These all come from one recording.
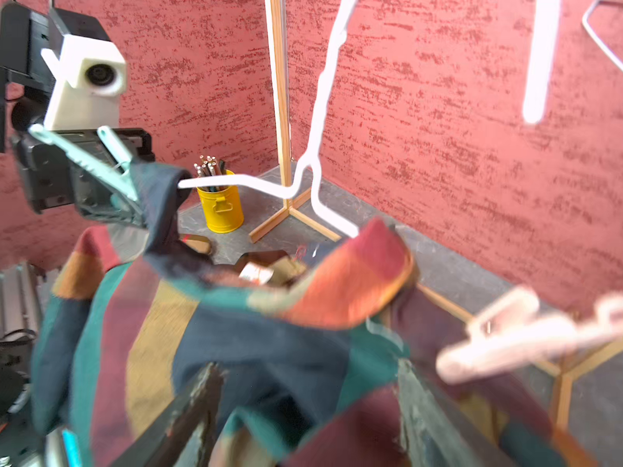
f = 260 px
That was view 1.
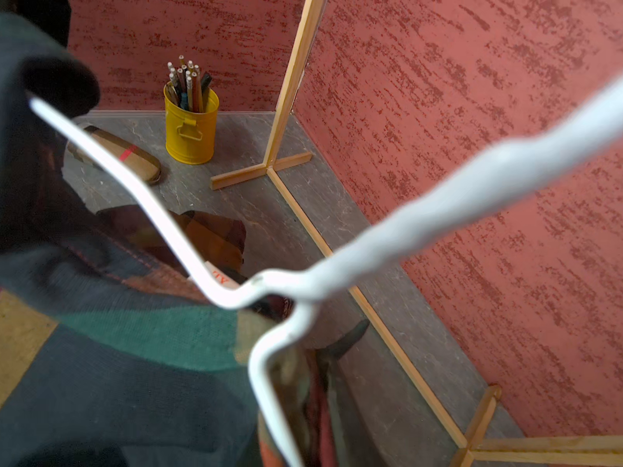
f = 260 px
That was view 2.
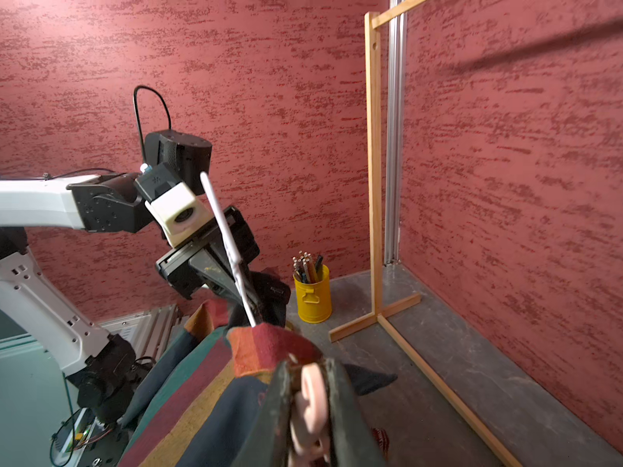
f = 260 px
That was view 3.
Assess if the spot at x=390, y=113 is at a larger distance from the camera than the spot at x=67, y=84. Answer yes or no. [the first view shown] Yes.
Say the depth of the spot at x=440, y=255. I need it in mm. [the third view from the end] ~609 millimetres.
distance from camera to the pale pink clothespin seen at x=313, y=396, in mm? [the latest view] ~73 millimetres.
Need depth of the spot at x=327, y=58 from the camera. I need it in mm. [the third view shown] ~671 millimetres.
